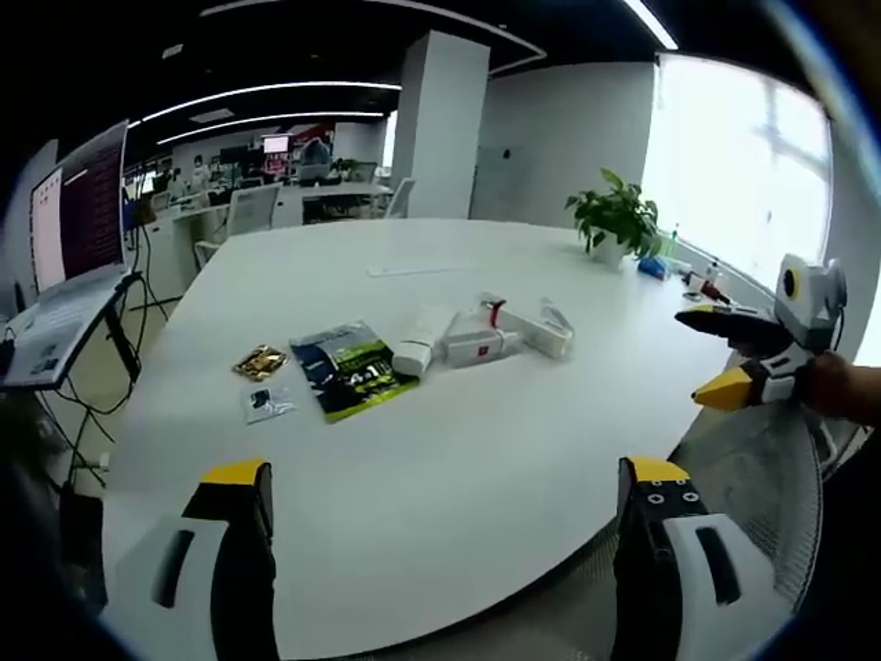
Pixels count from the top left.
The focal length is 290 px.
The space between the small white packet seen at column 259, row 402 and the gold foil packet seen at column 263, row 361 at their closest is 0.015 meters.
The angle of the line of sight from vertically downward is 58 degrees.
